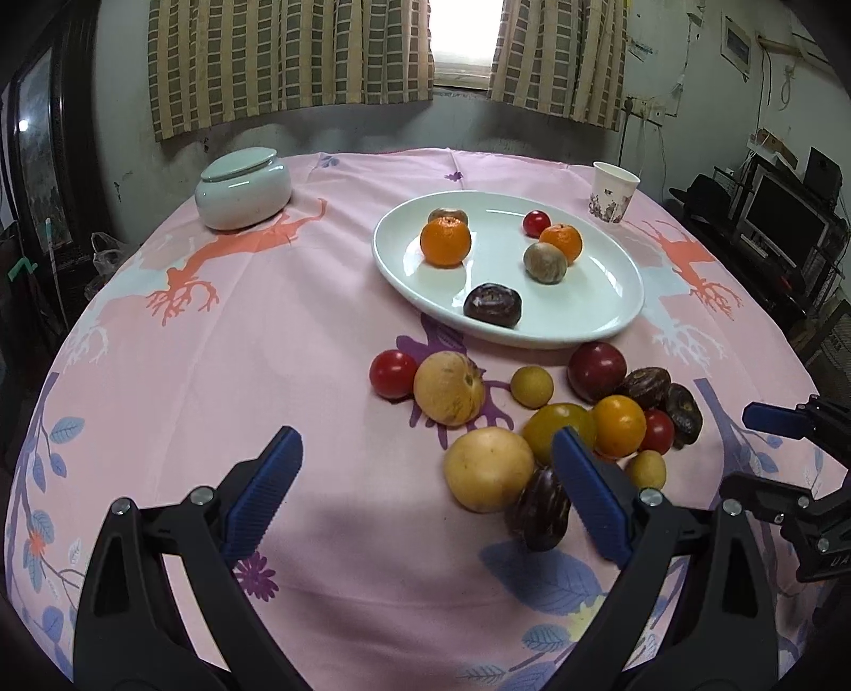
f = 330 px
Which would leave more of the scene visible when the robot holds it up to its camera, the white jar or the red fruit @ (598, 365)?
=> the red fruit
From the camera's view, which side of the white jar should you push, right or left, to slide it away from the orange @ (444, 238)?
=> right
Relative to the white jar, is the camera's pointing error a leftward one?
=> no
To tow the red fruit @ (598, 365) closer to the centre of the photo, which side of it should the rope be tied to, left or right?
=> left
If a gripper is opened to exactly fit the orange @ (444, 238) and then used on the white jar, would the opening be too wide or too narrow?
=> too narrow
With x growing to the right, is centre_x minus the red fruit @ (598, 365)'s x less than zero?
=> yes
